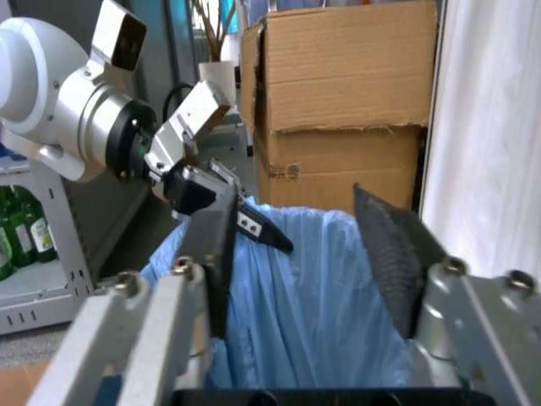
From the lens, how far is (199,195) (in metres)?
0.259

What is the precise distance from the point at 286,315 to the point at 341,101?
15.57 inches

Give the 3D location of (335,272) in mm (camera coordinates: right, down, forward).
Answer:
(66, 50, 270)

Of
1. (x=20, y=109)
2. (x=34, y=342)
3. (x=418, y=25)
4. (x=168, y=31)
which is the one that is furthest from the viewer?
(x=168, y=31)

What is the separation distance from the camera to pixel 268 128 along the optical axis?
1.967 feet

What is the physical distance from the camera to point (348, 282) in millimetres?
266

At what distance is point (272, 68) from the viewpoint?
0.560 m

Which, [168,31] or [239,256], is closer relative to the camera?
[239,256]

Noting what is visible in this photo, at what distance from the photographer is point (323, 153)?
61.8 cm

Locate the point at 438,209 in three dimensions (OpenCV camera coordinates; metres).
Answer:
(0.313, 0.006, 0.503)

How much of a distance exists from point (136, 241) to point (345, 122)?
820mm

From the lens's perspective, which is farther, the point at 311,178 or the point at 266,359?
the point at 311,178

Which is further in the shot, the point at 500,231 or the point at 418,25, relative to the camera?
the point at 418,25

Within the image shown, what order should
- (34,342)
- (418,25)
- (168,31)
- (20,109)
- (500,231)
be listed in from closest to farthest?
(20,109), (500,231), (418,25), (34,342), (168,31)

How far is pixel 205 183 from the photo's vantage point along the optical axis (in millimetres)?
258

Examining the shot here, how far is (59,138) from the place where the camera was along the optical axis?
0.278 m

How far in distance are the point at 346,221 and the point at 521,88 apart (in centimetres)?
32.1

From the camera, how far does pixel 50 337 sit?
29.49 inches

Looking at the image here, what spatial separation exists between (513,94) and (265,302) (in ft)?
1.327

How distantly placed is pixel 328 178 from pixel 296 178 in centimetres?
7.4

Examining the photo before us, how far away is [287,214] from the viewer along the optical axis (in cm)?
28.8

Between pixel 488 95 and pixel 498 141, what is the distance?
5.4cm

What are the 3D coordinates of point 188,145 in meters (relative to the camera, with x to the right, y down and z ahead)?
(-0.080, -0.045, 0.274)
